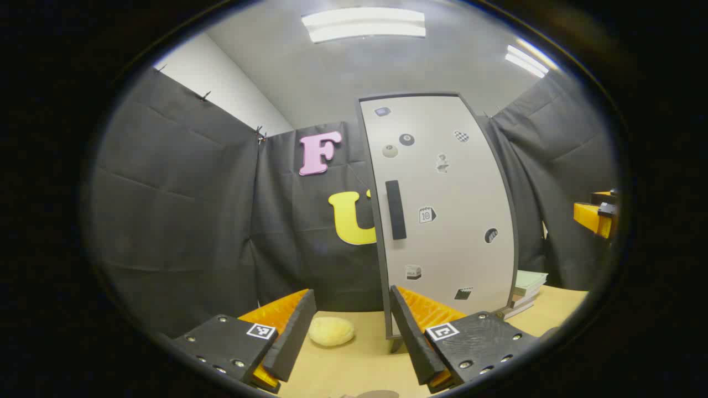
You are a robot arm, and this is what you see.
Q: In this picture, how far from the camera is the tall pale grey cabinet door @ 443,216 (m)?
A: 0.406 m
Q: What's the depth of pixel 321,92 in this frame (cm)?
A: 194.5 cm
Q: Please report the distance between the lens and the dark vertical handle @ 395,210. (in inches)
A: 16.8 in
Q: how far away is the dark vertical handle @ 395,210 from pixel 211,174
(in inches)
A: 38.5 in
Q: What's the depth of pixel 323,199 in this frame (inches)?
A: 38.7 in
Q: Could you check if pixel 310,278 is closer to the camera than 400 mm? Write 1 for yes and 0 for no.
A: 0
